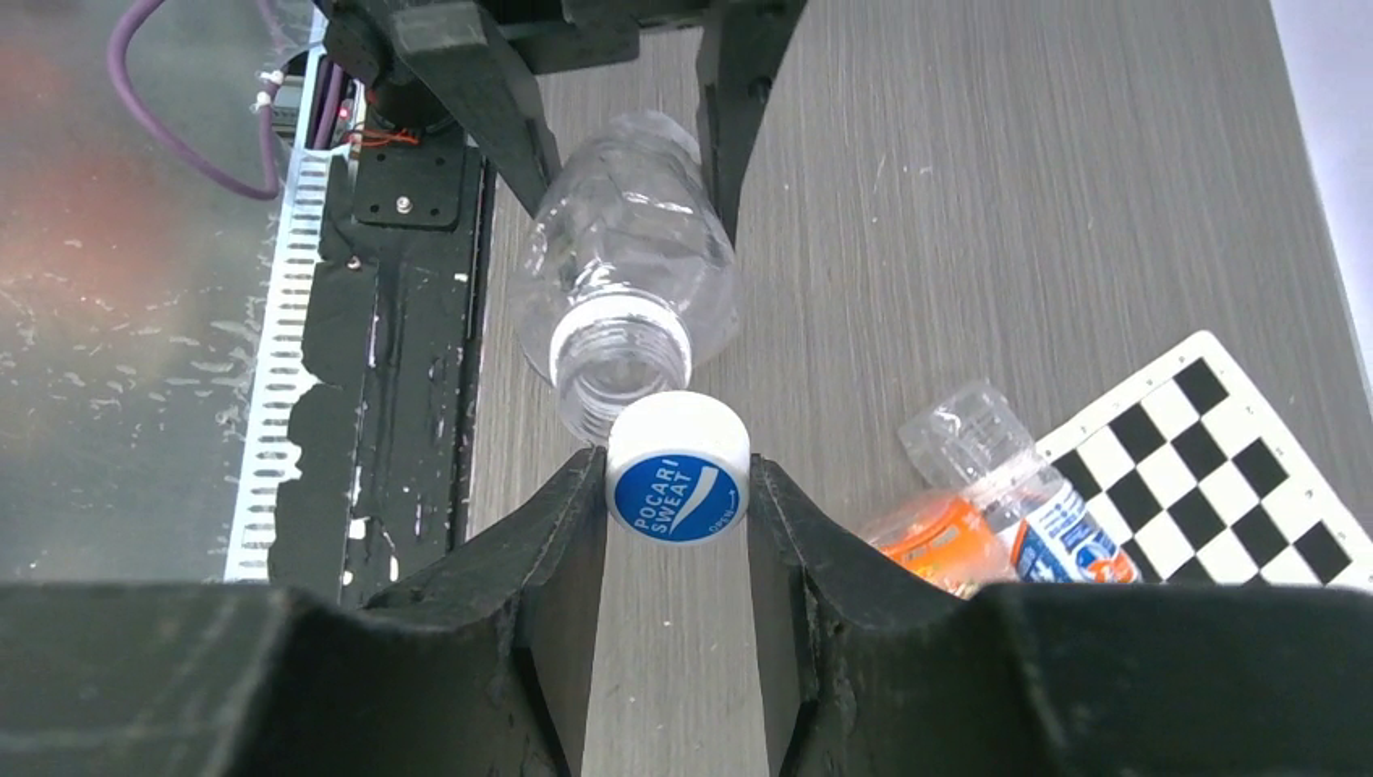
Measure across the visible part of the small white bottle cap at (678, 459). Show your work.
Real size ≈ 3.1 cm
Opposite edges: (673, 544), (682, 392)
Size in pixels = sqrt((682 - 673)^2 + (544 - 392)^2) = 152 px
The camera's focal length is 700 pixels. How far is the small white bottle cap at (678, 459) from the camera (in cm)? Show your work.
Depth = focal length * real size / size in pixels = 700 * 3.1 / 152 = 14.3 cm
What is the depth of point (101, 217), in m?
0.456
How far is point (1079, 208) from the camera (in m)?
0.573
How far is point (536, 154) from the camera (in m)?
0.213
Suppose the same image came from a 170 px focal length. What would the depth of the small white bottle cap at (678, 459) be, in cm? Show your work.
Depth = focal length * real size / size in pixels = 170 * 3.1 / 152 = 3.5 cm
